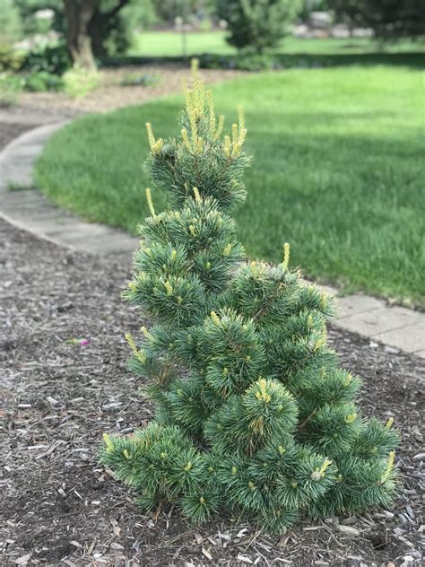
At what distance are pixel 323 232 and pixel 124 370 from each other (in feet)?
7.58

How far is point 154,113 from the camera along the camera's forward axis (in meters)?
10.6

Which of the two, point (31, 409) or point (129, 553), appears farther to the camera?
point (31, 409)

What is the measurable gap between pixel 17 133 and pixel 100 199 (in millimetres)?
4484

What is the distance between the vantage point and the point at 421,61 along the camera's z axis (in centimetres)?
1733

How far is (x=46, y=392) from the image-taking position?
2980mm

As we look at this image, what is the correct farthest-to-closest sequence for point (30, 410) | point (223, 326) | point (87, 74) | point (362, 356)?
point (87, 74) > point (362, 356) > point (30, 410) > point (223, 326)

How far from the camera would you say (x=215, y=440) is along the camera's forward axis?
2.08 m

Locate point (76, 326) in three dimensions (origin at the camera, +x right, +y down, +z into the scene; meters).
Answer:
(-0.71, 0.22, 3.72)

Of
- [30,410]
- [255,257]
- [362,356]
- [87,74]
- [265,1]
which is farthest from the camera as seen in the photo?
[265,1]

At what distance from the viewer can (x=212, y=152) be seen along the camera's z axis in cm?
215

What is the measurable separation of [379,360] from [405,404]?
47 cm

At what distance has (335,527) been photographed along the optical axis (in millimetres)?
2139

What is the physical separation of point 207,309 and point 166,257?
19 cm

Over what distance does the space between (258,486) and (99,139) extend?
725 centimetres

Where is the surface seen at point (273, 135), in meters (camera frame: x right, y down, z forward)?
(0.75, -1.83, 8.83)

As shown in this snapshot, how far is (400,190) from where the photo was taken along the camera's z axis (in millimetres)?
6078

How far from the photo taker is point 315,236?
489cm

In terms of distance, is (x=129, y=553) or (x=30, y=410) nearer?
(x=129, y=553)

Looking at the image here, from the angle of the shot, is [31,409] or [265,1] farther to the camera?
[265,1]

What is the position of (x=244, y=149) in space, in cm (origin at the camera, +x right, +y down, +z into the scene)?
(35, -147, 787)

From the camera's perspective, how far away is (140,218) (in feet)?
18.2

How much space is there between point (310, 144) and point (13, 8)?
26037mm
